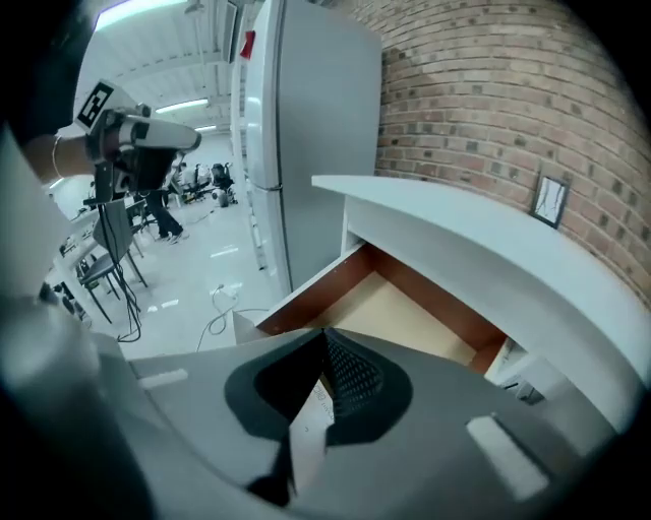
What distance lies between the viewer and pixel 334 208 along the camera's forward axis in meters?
0.708

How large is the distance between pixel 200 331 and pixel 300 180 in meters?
0.981

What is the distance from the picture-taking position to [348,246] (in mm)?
302

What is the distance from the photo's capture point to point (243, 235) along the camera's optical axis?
1.817 m

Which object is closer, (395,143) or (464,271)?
(464,271)

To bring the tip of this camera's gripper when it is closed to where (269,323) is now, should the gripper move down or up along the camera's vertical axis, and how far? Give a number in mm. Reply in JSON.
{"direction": "down", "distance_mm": 82}

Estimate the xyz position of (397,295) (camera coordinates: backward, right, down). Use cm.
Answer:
(-30.1, 14.9, 8.7)

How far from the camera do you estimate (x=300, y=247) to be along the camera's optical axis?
70.5cm

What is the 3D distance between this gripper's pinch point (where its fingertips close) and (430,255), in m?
0.134

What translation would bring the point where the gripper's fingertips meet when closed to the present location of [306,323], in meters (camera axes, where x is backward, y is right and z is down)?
(-0.230, -0.039, 0.109)

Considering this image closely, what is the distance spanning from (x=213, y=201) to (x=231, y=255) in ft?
10.289

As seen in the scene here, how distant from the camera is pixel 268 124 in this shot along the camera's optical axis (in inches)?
15.36

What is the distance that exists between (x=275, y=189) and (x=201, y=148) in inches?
233.66

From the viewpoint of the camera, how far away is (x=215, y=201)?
3.367m

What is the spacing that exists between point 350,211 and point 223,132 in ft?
21.433

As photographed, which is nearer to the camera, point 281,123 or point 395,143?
point 281,123

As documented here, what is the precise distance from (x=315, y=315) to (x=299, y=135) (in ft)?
1.913

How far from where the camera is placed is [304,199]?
1.983 ft

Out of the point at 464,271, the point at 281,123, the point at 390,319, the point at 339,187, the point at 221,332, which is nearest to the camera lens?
the point at 464,271

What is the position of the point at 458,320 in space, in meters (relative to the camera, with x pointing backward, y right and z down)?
(-0.193, 0.214, 0.108)

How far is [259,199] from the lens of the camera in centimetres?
63.1

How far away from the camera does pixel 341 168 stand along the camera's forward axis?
2.043ft

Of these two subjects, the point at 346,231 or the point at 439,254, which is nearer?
the point at 439,254

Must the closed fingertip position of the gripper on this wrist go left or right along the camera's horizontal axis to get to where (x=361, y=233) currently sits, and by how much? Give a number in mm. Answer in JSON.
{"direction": "right", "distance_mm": 64}

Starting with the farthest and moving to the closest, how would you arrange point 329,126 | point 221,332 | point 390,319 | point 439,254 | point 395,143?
point 221,332, point 395,143, point 329,126, point 390,319, point 439,254

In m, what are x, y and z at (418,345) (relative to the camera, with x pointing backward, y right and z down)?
(-0.223, 0.162, 0.162)

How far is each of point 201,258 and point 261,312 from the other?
3.463ft
